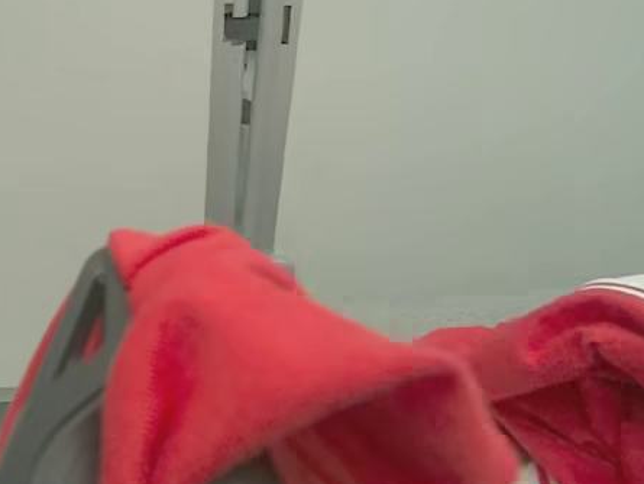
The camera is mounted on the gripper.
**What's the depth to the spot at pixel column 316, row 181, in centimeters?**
72.0

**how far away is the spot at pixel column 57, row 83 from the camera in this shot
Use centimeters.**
59.8

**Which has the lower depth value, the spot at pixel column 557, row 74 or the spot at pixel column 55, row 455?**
spot at pixel column 55, row 455

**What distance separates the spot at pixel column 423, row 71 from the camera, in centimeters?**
70.2

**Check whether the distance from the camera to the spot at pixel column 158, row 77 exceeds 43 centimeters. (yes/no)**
Yes

